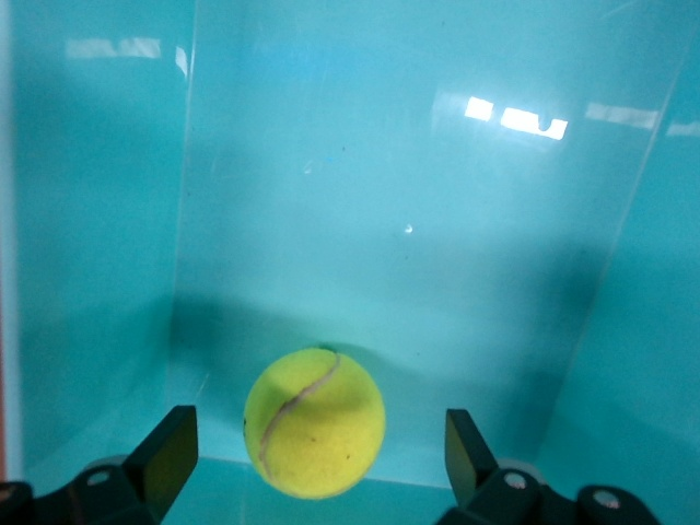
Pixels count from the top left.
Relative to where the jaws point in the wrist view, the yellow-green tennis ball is 0.3 cm down.
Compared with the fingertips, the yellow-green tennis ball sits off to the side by 0.4 cm left.
